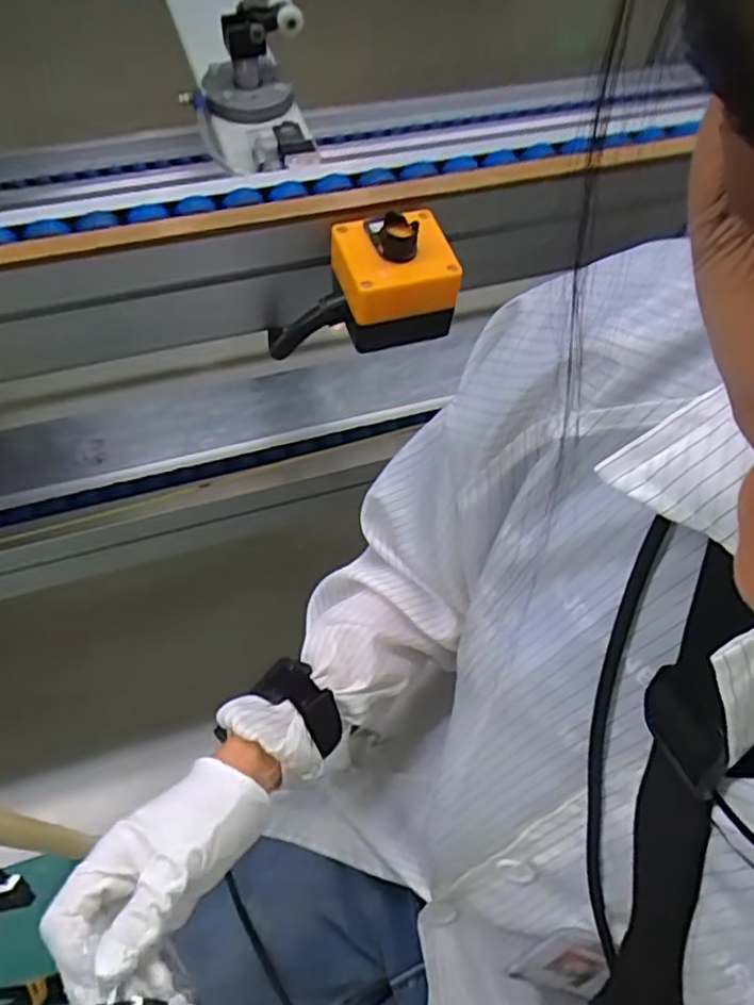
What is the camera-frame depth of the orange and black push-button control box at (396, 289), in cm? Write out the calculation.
Edges: (395, 213), (422, 341)
Real span across the line of sight ≈ 10.0 cm
Apparent span = √((422 − 395)² + (341 − 213)²) = 131 px
Focal length ≈ 680 px
Depth = focal length × real span / apparent span = 680 × 10.0 / 131 = 51.9 cm
